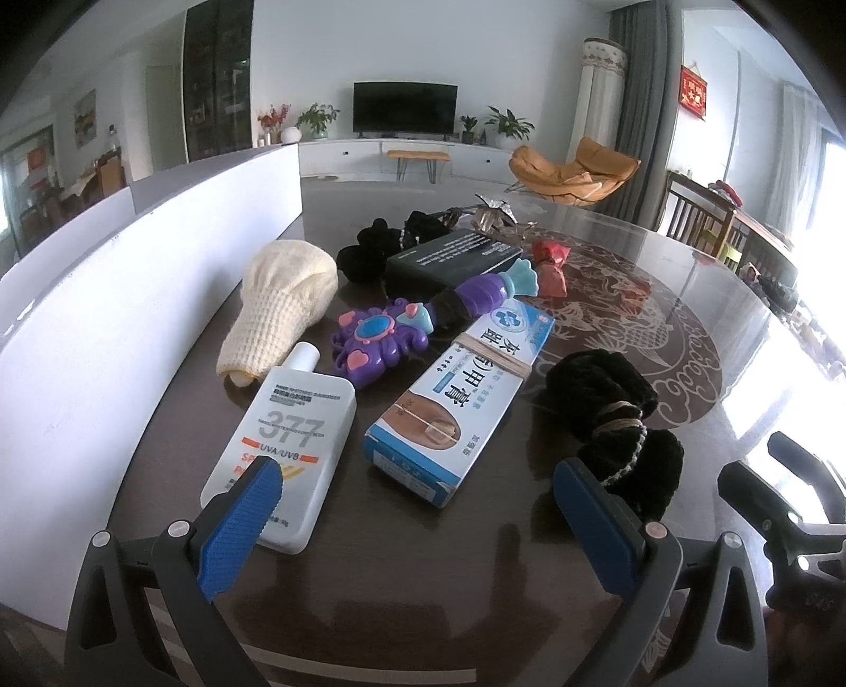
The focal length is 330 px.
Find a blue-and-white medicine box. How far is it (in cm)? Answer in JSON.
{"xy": [460, 401], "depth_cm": 15.7}
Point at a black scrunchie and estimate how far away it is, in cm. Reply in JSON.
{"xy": [613, 423], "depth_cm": 13.3}
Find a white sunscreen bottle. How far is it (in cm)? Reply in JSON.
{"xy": [285, 444], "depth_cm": 14.4}
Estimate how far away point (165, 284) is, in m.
0.167
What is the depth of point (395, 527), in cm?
13.7
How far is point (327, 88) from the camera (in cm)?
209.5
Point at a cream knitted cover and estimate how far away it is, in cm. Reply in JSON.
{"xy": [285, 295], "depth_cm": 20.0}
